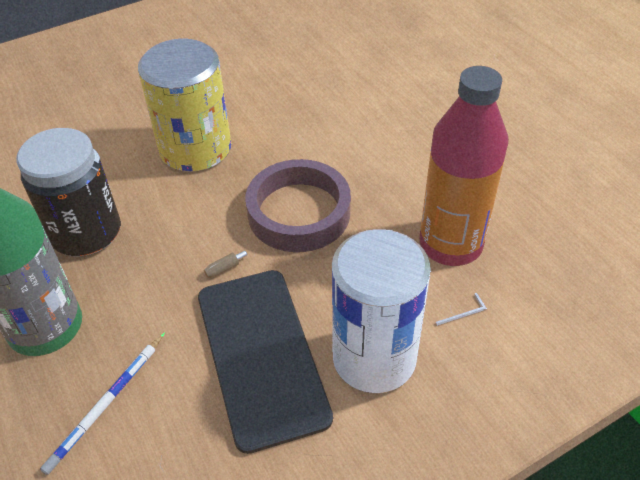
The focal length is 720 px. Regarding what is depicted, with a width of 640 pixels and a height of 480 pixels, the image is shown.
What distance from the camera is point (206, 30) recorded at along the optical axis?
2.888 ft

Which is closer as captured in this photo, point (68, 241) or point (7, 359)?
point (7, 359)

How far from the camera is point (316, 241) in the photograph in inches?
25.16

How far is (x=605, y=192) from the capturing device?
2.255 feet

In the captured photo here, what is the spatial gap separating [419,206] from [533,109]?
195 mm

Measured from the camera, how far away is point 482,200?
1.879ft

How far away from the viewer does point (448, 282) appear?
62.0 centimetres

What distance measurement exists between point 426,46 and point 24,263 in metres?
0.54

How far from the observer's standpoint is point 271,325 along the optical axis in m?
0.58

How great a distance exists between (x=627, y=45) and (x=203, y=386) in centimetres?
63.4

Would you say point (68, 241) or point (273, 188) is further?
point (273, 188)

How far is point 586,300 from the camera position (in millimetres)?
605

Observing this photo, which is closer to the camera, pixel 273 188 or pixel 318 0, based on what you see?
pixel 273 188

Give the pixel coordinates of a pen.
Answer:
[99, 407]

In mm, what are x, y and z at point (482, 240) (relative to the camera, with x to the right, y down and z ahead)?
(140, 0, 621)

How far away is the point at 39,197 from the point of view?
23.06 inches

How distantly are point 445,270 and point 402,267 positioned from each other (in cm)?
16.3

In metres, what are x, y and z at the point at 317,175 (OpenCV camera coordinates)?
(-0.002, -0.062, 0.687)
